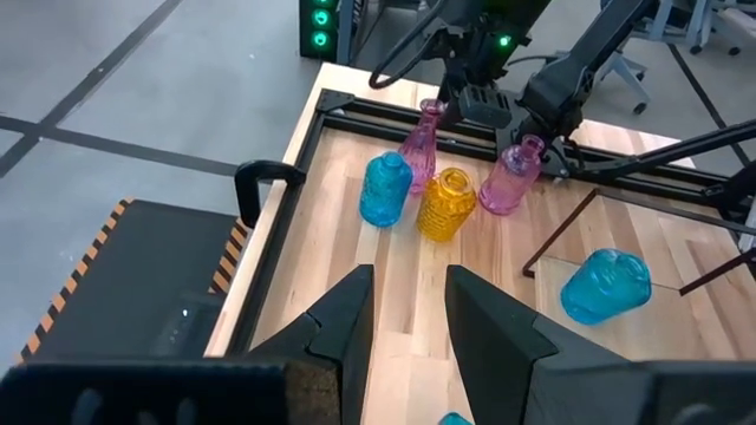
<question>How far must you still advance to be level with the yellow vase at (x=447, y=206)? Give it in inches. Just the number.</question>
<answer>14.6</answer>
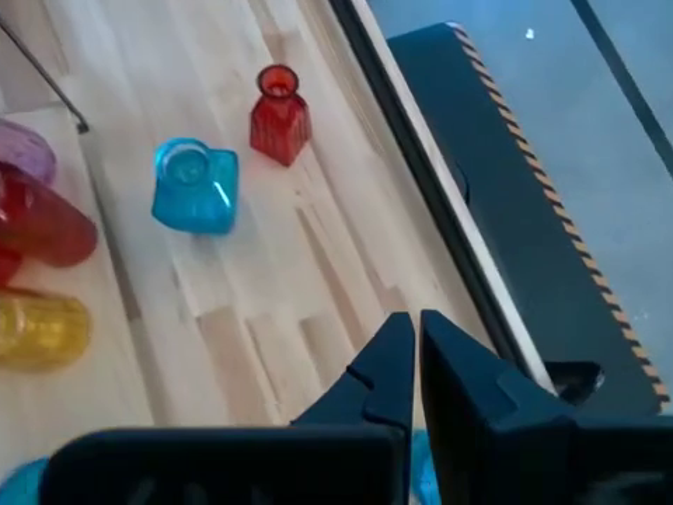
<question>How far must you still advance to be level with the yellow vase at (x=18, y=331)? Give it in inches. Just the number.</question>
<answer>6.6</answer>
